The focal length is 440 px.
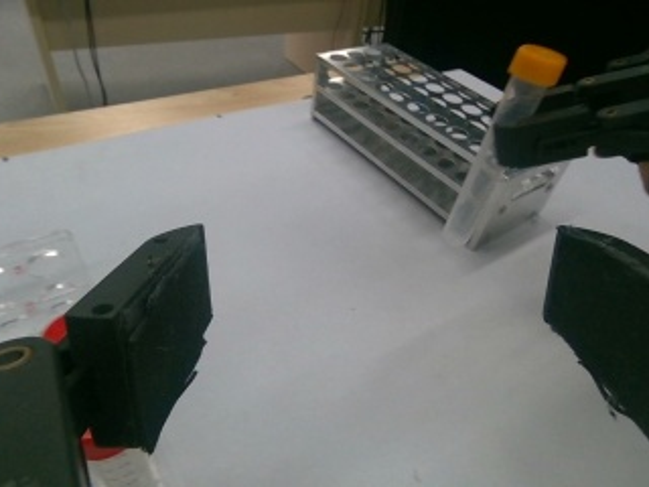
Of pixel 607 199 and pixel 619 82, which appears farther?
pixel 607 199

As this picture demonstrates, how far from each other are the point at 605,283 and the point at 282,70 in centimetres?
233.7

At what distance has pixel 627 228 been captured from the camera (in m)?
0.418

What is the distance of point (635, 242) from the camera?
0.401 m

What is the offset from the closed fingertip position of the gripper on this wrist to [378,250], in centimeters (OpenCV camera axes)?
(3.1, 0.4, 24.2)

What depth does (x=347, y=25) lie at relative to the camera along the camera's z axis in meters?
1.713

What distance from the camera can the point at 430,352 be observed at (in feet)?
0.944

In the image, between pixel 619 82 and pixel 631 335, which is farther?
pixel 619 82

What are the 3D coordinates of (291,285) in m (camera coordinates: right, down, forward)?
(-0.024, 0.030, 0.317)

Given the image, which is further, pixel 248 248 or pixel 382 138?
pixel 382 138

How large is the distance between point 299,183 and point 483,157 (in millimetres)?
213

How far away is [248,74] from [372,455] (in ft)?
7.118

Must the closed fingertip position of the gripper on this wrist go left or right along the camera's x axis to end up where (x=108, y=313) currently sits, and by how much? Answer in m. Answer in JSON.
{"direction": "left", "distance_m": 0.043}

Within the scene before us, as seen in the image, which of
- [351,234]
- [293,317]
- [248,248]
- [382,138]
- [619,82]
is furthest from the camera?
[382,138]

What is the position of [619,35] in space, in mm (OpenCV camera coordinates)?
(631, -445, 923)

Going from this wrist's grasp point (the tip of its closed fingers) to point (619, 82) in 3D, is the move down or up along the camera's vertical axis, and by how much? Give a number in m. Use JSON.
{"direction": "up", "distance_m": 0.079}

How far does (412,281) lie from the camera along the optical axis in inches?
13.09

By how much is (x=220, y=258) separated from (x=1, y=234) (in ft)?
0.515

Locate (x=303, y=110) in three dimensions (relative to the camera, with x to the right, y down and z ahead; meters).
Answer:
(-0.025, -0.154, 0.510)

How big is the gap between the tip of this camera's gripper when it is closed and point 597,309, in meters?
0.051

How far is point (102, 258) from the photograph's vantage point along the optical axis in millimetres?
313

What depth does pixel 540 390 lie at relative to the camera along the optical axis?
276 mm

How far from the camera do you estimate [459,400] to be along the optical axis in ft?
0.866

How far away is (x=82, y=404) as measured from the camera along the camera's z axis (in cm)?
6.5

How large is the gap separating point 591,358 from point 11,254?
0.798ft

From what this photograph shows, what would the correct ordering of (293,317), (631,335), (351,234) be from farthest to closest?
(351,234)
(293,317)
(631,335)

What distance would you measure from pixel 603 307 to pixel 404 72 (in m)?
0.405
